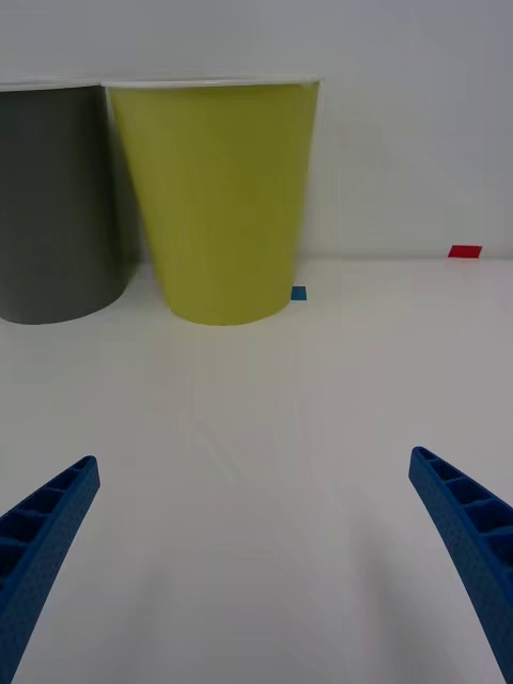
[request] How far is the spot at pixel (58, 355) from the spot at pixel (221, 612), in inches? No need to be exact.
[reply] approximately 12 inches
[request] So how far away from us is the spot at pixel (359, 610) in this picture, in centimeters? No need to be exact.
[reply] approximately 22 centimeters
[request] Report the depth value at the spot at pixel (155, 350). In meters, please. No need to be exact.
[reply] approximately 0.42 meters
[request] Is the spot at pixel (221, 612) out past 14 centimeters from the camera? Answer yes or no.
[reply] yes
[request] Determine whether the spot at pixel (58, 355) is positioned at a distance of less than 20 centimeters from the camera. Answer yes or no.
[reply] no
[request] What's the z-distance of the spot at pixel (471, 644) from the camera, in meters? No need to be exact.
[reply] approximately 0.20 meters
